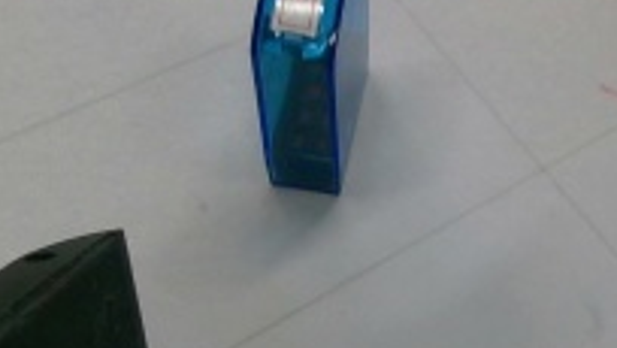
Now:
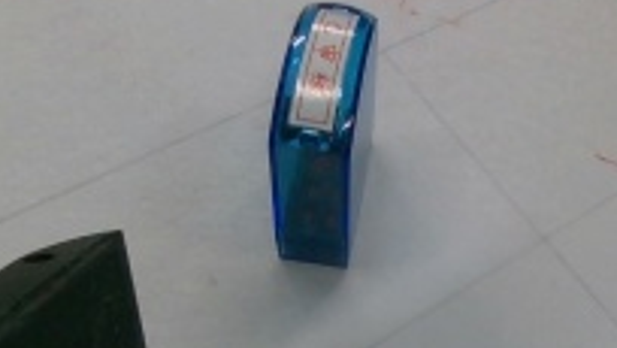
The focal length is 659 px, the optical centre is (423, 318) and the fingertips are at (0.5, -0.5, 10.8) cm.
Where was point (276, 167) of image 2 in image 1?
[261, 80]
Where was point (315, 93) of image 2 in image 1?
[299, 0]
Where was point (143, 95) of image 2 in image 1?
[136, 22]
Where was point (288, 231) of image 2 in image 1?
[278, 154]
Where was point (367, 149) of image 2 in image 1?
[361, 76]
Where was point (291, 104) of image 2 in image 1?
[274, 9]
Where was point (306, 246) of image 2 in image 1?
[298, 172]
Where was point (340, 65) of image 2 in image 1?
out of view
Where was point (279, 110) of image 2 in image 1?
[261, 15]
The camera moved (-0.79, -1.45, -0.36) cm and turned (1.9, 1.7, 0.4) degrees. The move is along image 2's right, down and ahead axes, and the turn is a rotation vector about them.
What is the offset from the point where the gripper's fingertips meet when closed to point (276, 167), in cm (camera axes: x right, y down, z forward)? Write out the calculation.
Same point in image 1: (261, 80)
Lens distortion: small
Corrected for the turn = (261, 80) rotated by (-1.9, -1.7, -0.4) degrees = (240, 104)
Shift in y = 104 − 167 = -63 px
Pixels from centre = 104 − 318 = -214 px
Depth = (focal length × move down − pixels from centre × move ahead) ÷ shift = (659 × (-1.45) − (-214) × (-0.36)) ÷ (-63) = (-955.55 − 77.04) ÷ (-63) = -1032.59 ÷ (-63) = 16.4 cm
Right of the camera = (x − centre x) × depth ÷ focal length = (276 − 423) × 16.4 ÷ 659 = -3.7 cm
Down from the camera = (y − centre y) × depth ÷ focal length = (167 − 318) × 16.4 ÷ 659 = -3.8 cm
Offset = (right, down, depth) − fingertips = (-3.7, -3.8, 16.4) − (0.5, -0.5, 10.8) = (-4.2, -3.3, 5.6) cm
Between the fingers? no
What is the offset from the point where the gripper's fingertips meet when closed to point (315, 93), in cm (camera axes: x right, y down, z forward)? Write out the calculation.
Same point in image 1: (299, 0)
Lens distortion: small
Corrected for the turn = (299, 0) rotated by (-1.9, -1.7, -0.4) degrees = (279, 26)
Shift in y = 26 − 93 = -67 px
Pixels from centre = 26 − 318 = -292 px
Depth = (focal length × move down − pixels from centre × move ahead) ÷ shift = (659 × (-1.45) − (-292) × (-0.36)) ÷ (-67) = (-955.55 − 105.12) ÷ (-67) = -1060.67 ÷ (-67) = 15.8 cm
Right of the camera = (x − centre x) × depth ÷ focal length = (315 − 423) × 15.8 ÷ 659 = -2.6 cm
Down from the camera = (y − centre y) × depth ÷ focal length = (93 − 318) × 15.8 ÷ 659 = -5.4 cm
Offset = (right, down, depth) − fingertips = (-2.6, -5.4, 15.8) − (0.5, -0.5, 10.8) = (-3.1, -4.9, 5.0) cm
Between the fingers? no
